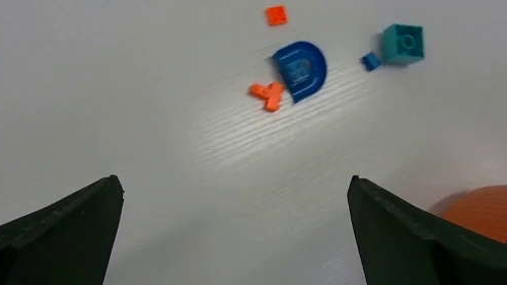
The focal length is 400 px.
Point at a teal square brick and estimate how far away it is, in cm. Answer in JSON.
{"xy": [402, 39], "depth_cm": 36.4}
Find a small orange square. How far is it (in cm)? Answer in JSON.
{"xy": [278, 16], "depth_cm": 35.7}
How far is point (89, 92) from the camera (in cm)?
31.5
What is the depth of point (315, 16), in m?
0.37
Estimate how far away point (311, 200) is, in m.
0.35
